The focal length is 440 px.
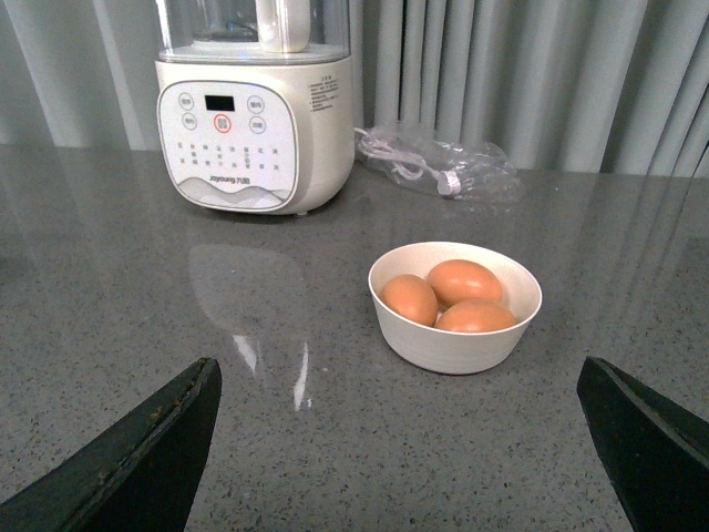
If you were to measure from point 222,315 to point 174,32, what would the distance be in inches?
11.47

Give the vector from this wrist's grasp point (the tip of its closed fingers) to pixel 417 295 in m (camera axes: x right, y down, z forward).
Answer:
(0.034, -0.006, 0.201)

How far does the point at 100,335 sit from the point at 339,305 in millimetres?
182

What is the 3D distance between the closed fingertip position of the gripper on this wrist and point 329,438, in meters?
0.167

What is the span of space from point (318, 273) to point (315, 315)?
2.57 inches

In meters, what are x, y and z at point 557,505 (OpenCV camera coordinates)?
(0.100, 0.116, 0.215)

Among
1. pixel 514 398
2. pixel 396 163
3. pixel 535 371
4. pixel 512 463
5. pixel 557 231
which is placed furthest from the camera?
pixel 396 163

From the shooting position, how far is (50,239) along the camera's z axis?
1.527 ft

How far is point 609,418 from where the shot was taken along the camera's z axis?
0.089 metres

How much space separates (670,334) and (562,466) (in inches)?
6.81

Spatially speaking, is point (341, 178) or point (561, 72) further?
point (561, 72)

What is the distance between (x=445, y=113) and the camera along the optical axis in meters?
0.659

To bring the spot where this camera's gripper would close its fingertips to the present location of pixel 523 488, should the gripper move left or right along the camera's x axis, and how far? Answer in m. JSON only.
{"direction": "right", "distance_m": 0.078}

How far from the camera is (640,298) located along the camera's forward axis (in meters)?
0.376

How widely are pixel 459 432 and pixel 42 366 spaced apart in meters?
0.278

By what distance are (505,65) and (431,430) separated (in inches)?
22.46

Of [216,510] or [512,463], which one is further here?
[512,463]

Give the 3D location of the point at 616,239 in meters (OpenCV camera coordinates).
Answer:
(0.284, -0.035, 0.477)

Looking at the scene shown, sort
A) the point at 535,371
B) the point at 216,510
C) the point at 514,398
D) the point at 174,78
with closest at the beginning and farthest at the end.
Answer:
the point at 216,510, the point at 514,398, the point at 535,371, the point at 174,78

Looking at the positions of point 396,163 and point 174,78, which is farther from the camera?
point 396,163

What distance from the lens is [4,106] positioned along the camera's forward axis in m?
0.772

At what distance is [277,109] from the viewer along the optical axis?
0.414m

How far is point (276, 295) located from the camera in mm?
375

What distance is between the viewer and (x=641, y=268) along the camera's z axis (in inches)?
16.60

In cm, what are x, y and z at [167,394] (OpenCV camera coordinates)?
(-3.6, 2.4, 8.4)

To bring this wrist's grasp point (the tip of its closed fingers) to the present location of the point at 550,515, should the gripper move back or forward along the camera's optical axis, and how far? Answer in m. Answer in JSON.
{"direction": "forward", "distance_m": 0.111}

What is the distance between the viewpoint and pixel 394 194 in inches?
23.08
